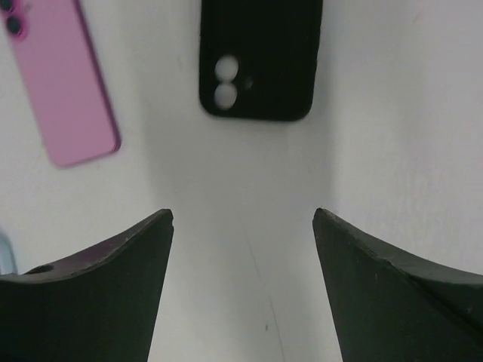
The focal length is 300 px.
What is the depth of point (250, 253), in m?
0.228
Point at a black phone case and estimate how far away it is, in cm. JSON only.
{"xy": [260, 61], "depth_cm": 20.0}
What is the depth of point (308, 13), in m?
0.189
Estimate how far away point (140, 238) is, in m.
0.105
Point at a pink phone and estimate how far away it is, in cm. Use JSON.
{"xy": [64, 84], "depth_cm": 24.9}
